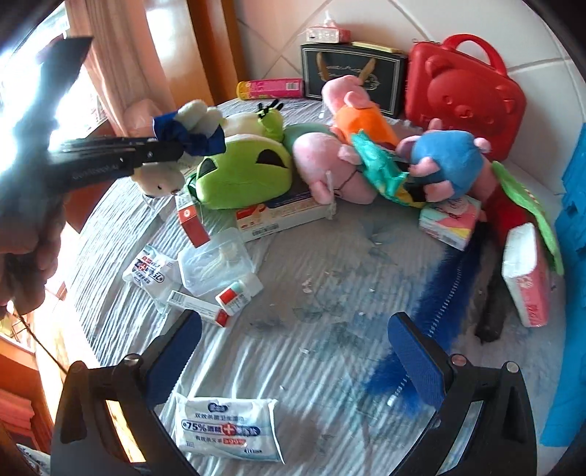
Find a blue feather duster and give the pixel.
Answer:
[436,304]

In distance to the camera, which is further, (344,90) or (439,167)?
(344,90)

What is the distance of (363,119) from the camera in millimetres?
291

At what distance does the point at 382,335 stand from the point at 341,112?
1.089ft

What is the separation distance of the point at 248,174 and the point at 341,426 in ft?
1.005

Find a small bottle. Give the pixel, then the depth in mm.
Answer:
(234, 297), 232 mm

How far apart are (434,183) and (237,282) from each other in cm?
25.9

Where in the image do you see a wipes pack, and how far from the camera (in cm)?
(227, 428), 16.2 cm

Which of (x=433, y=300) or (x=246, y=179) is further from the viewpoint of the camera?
(x=246, y=179)

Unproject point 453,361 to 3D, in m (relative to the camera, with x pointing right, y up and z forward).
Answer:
(0.062, -0.044, 0.062)

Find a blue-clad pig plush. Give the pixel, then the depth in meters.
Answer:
(447, 161), 0.200 meters

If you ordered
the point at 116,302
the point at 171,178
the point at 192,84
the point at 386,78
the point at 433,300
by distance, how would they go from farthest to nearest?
the point at 192,84, the point at 386,78, the point at 116,302, the point at 433,300, the point at 171,178

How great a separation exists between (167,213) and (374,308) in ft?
1.185

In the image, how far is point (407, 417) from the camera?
0.164m

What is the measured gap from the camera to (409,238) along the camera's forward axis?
0.283m

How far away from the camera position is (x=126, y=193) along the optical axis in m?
0.418

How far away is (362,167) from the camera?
0.253 meters

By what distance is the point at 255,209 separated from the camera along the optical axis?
0.301 m

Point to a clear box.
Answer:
[216,264]

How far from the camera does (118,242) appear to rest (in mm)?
335

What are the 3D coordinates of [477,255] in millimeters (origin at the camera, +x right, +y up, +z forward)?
(262, -10, 240)

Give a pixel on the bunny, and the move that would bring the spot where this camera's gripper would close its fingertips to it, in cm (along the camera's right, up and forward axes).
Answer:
(161, 179), offset (-12.4, 10.1, 5.0)

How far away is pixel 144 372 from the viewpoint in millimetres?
59
